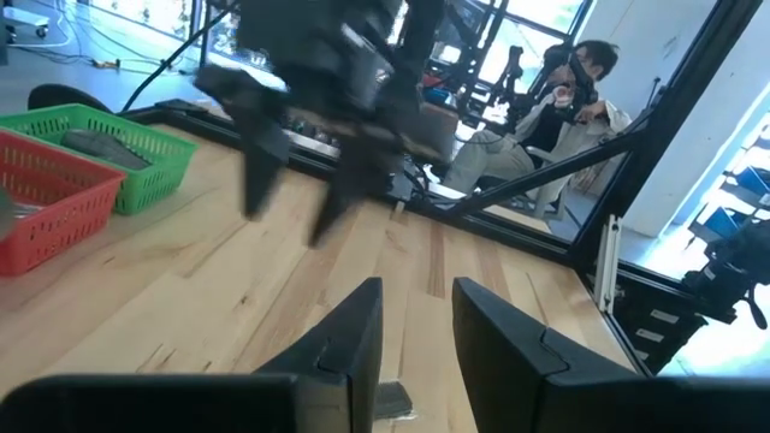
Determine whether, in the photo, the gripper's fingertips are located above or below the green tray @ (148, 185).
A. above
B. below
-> B
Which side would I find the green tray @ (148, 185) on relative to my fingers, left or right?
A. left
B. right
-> A
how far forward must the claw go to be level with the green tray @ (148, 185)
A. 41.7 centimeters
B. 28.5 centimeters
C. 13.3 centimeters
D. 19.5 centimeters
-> B
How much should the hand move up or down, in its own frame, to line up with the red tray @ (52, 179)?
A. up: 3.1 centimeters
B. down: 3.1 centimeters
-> B
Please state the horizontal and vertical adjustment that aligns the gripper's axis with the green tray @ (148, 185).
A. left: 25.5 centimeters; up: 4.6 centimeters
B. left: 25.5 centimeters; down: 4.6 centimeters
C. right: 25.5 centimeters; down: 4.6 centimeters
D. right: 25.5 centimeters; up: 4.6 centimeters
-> B
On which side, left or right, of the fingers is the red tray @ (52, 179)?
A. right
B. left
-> B
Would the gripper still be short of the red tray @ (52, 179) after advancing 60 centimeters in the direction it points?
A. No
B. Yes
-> A
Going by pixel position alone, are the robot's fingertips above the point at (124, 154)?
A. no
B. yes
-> A
